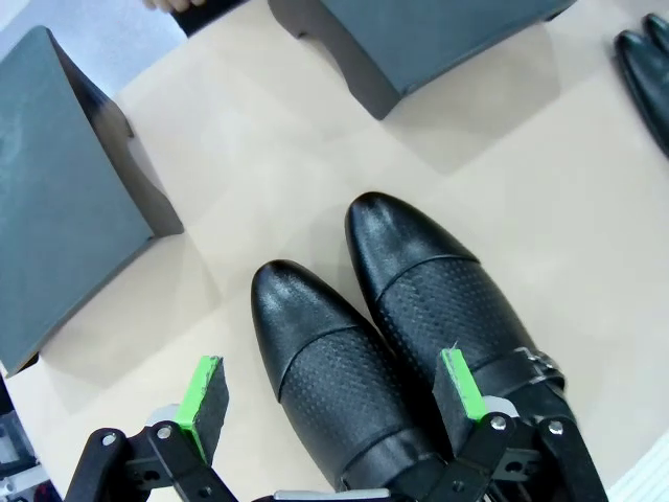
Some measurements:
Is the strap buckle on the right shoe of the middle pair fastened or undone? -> It looks fastened
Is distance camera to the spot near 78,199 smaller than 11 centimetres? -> No
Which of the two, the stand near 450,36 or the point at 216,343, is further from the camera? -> The point at 216,343
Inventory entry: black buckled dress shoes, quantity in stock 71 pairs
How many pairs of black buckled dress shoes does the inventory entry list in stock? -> The entry lists 71 pairs in stock.
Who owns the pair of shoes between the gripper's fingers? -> I can't tell from the photo who owns them.
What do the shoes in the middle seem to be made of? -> They seem to be made of black leather or something that imitates it.
